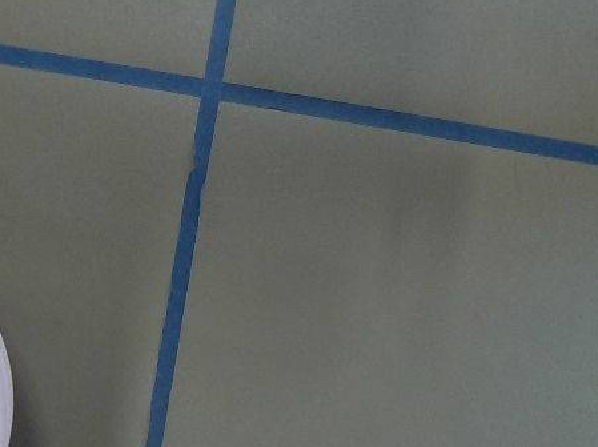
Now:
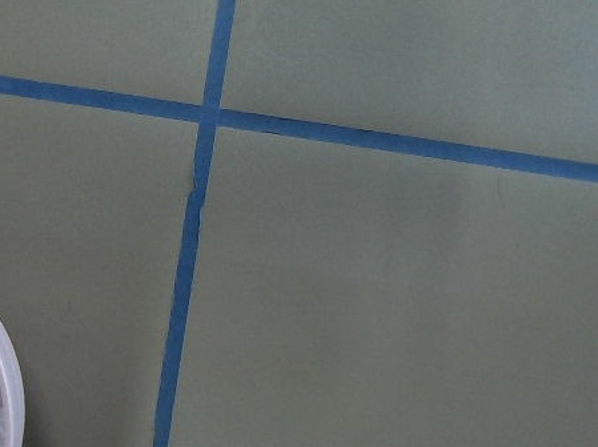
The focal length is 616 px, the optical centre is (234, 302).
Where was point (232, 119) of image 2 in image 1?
[236, 93]
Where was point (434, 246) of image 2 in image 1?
[446, 233]
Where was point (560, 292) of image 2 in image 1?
[575, 283]
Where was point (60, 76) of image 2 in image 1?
[53, 44]
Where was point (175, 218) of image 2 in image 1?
[173, 199]
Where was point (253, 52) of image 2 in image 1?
[260, 22]
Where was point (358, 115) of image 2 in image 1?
[370, 92]
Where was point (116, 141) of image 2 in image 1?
[112, 116]
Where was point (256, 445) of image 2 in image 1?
[255, 437]
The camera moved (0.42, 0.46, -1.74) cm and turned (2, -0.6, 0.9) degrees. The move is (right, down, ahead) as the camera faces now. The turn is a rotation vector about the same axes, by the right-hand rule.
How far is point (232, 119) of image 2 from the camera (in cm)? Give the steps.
Match in image 1: (236, 93)
Lens distortion: small
Without the rotation = (236, 93) rotated by (-2, 0.6, -0.9) degrees = (239, 117)
Shift in x = 239 - 232 = 7 px, too small to triangulate
Estimated depth ≈ 35.7 cm
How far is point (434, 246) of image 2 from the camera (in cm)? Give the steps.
Match in image 1: (446, 233)
Lens distortion: small
Without the rotation = (446, 233) rotated by (-2, 0.6, -0.9) degrees = (452, 251)
Shift in x = 452 - 434 = 18 px
Pixels from centre = 452 - 234 = 218 px
Depth = (focal length × move right - pixels from centre × move ahead) / shift = (616 × 0.42 - 218 × (-1.74)) / 18 = (258.72 - (-379.32)) / 18 = 638.04 / 18 = 35.4 cm
